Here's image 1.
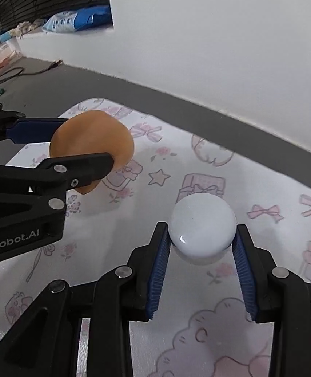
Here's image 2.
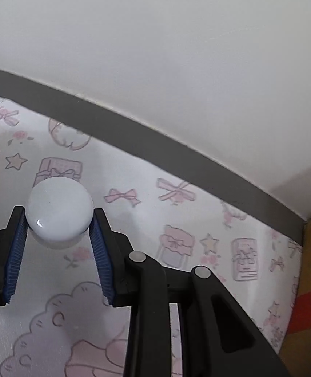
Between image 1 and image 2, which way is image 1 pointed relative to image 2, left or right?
Left.
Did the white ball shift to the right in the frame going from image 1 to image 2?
No.
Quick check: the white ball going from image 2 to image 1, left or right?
Right.
